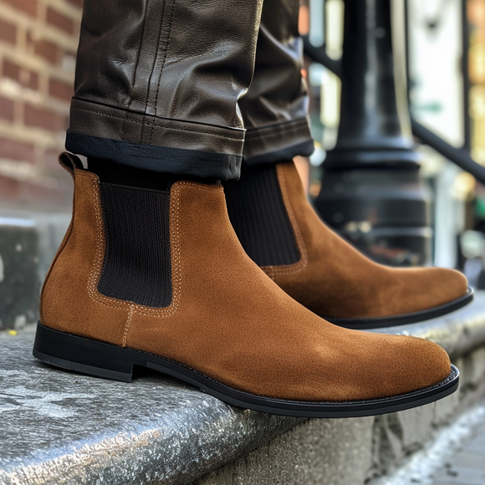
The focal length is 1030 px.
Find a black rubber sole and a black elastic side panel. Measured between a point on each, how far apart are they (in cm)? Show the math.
Black rubber sole: at (127, 359), depth ≈ 72.8 cm
Black elastic side panel: at (136, 246), depth ≈ 74.7 cm
Offset in the image plane ≈ 8.0 cm
Depth offset = 74.7 - 72.8 = 1.9 cm
Distance = √(offset in the image plane² + depth offset²) = √(8.0² + 1.9²) = 8.2 cm
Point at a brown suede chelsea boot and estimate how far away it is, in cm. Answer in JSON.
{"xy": [211, 311], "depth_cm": 72.3}
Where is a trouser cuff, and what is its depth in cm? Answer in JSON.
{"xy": [155, 141], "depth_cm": 70.3}
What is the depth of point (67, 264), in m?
0.755
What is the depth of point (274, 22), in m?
0.902
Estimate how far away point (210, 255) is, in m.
0.732
